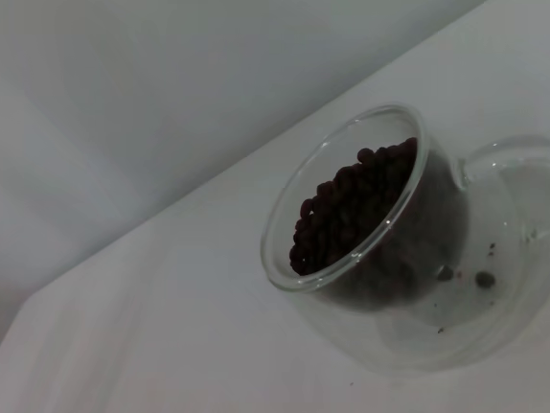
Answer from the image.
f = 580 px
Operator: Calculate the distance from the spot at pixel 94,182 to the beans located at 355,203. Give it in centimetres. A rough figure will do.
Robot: 44 centimetres
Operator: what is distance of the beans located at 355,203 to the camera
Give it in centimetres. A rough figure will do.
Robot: 24 centimetres
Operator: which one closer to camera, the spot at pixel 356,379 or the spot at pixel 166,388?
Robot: the spot at pixel 356,379
